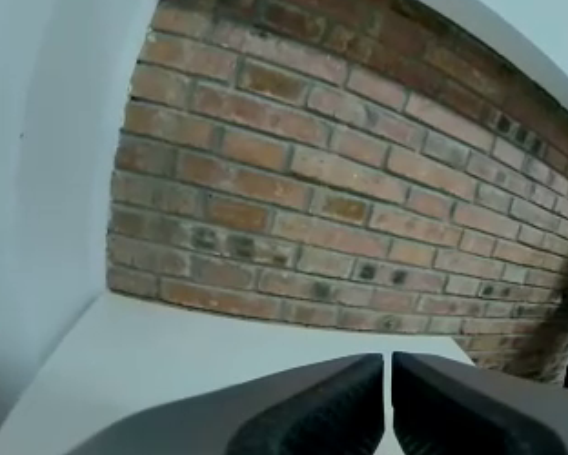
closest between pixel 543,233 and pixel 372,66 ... pixel 372,66
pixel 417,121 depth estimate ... 48.3 cm
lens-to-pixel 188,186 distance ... 51.4 cm
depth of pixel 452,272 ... 57.9 cm
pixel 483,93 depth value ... 46.1 cm
